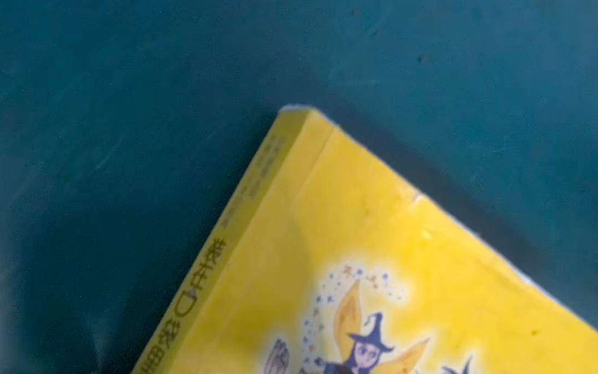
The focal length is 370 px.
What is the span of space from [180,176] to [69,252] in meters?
0.032

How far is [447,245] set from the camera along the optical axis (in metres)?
0.115

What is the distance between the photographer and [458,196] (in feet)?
0.493

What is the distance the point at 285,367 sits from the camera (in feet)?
0.305

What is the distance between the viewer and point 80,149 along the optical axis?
0.260ft

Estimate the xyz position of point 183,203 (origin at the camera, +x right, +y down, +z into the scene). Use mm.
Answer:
(-31, 4, 95)

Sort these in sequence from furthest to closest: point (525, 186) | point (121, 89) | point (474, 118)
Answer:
point (525, 186) > point (474, 118) > point (121, 89)

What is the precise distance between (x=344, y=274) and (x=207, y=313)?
3.5cm

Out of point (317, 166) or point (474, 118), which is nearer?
point (317, 166)

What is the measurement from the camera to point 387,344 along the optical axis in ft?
0.356

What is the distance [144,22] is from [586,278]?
213 mm

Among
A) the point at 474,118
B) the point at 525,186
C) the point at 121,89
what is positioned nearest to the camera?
the point at 121,89

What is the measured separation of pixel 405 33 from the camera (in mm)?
125

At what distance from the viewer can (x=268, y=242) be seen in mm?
87

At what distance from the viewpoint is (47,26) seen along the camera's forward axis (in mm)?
71

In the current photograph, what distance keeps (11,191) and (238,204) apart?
53 millimetres

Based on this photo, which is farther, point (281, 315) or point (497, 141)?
point (497, 141)

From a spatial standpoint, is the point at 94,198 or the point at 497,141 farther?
the point at 497,141

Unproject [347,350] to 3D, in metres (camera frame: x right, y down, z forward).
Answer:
(0.010, 0.037, 0.101)

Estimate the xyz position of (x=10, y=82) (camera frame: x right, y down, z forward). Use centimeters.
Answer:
(-6.4, -2.1, 6.9)

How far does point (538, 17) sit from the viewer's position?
15.6cm

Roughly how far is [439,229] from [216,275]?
63mm

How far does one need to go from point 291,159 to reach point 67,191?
0.177 feet
